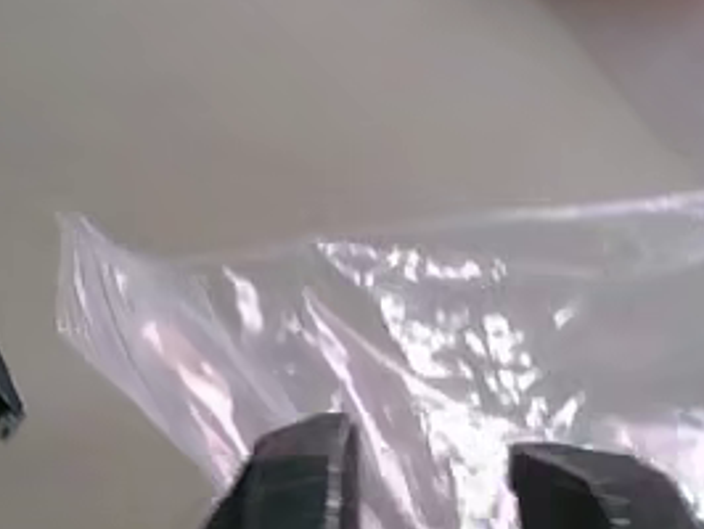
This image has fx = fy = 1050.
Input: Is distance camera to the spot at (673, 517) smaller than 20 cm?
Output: yes
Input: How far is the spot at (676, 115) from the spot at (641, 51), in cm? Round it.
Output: about 4 cm
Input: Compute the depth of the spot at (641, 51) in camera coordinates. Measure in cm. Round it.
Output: about 35 cm
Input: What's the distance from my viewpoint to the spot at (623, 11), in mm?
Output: about 371 mm
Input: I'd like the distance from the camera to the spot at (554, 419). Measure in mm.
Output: about 212 mm
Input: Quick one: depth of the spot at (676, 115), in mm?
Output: about 326 mm
